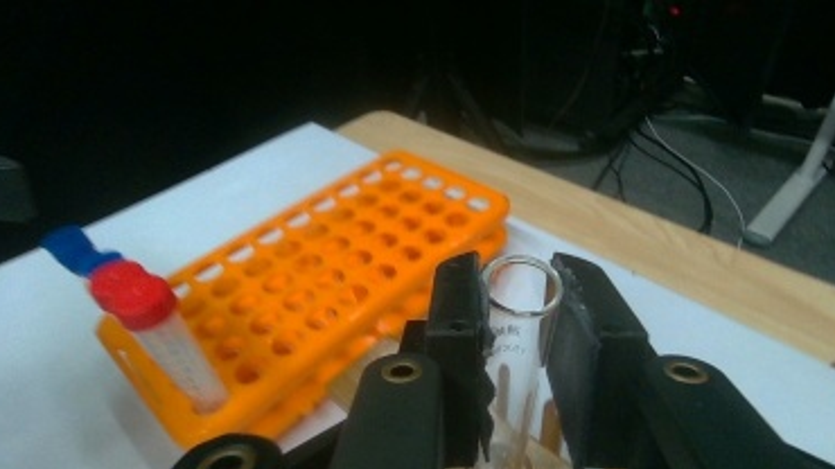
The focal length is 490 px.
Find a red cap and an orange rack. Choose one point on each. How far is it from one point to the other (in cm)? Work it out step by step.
Red cap: at (134, 294), depth ≈ 18.2 cm
Orange rack: at (312, 287), depth ≈ 29.0 cm
Gap across the image ≈ 3.3 cm
Depth gap = 29.0 − 18.2 = 10.8 cm
Straight-line distance = √(gap across the image² + depth gap²) = √(3.3² + 10.8²) = 11.3 cm
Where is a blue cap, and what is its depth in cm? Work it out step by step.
Pixel: (66, 242)
Opposite edges: (68, 269), (87, 239)
Apparent size = √((87 − 68)² + (269 − 239)²) = 36 px
True size ≈ 1.6 cm
Distance = focal length × true size / apparent size = 490 × 1.6 / 36 = 21.8 cm
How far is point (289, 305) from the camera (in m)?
0.286
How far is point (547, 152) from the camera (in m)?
1.649
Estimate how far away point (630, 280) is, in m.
0.345
